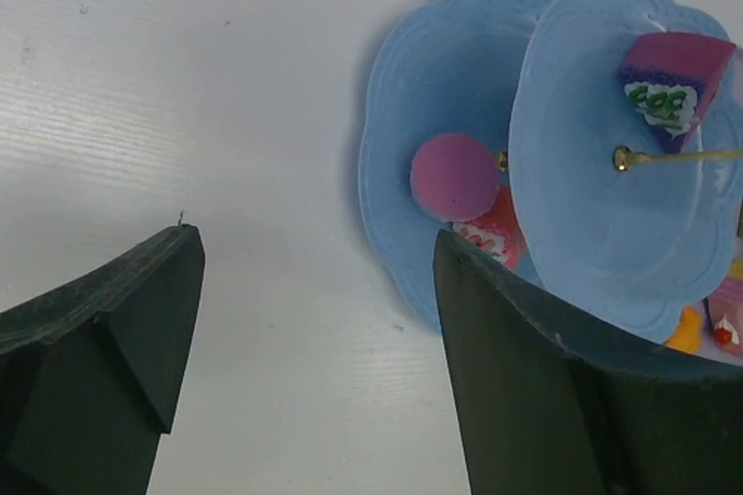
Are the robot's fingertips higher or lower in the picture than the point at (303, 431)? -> higher
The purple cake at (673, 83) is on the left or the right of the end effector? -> right
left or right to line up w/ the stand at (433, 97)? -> right
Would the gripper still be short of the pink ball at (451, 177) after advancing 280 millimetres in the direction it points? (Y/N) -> N
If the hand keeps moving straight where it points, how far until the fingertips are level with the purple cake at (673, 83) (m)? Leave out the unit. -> 0.148
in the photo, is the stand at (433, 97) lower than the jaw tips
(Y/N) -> N
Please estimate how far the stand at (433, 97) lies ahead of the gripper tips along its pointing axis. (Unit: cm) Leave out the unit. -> 19.9
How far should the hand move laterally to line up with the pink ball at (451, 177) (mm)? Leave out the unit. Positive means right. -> 74
